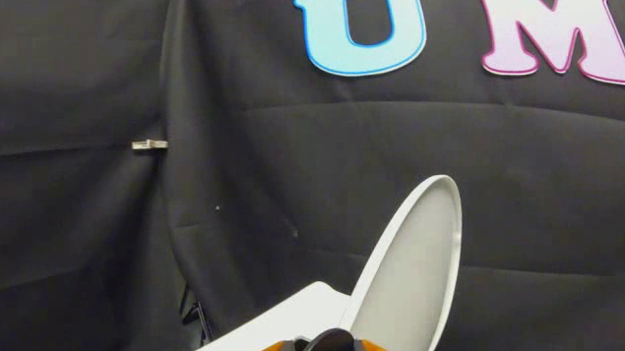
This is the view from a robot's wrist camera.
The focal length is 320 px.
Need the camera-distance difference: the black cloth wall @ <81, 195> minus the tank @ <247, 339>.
447 millimetres
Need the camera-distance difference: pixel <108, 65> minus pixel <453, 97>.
229 millimetres
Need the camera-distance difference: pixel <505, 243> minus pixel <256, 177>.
-386 millimetres
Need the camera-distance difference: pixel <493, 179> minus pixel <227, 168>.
-446 millimetres
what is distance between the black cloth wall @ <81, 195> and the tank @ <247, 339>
819 millimetres
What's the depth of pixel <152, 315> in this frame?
1076 millimetres
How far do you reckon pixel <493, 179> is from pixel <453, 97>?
223 millimetres
